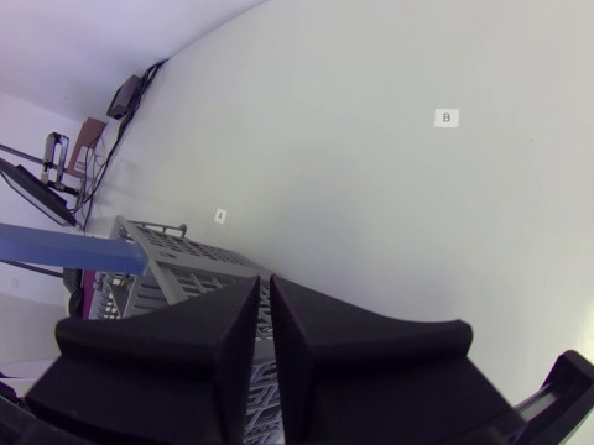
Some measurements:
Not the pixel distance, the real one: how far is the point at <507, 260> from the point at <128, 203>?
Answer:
Roughly 614 millimetres.
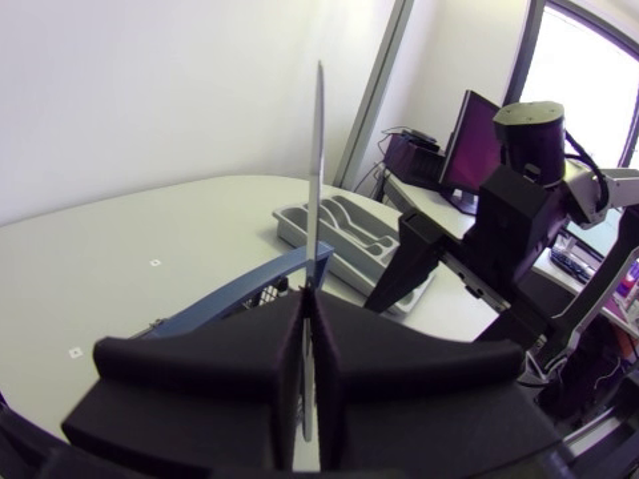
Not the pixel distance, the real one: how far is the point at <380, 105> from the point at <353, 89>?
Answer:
Roughly 374 millimetres.
